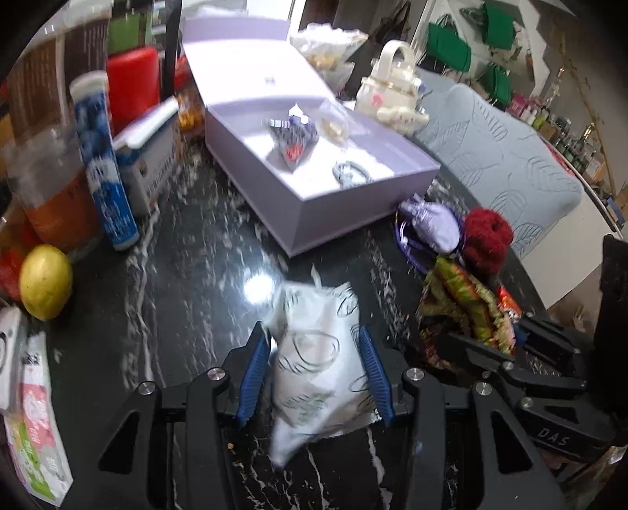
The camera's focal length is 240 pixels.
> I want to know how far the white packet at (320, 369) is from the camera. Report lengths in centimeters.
9.5 centimeters
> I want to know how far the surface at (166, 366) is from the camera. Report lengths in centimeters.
12.5 centimeters
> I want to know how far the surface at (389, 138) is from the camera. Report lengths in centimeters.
30.1 centimeters
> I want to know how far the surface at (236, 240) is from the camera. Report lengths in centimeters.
19.6 centimeters
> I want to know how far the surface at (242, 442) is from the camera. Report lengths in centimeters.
11.0 centimeters
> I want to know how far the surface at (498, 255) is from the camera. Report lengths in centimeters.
21.2 centimeters
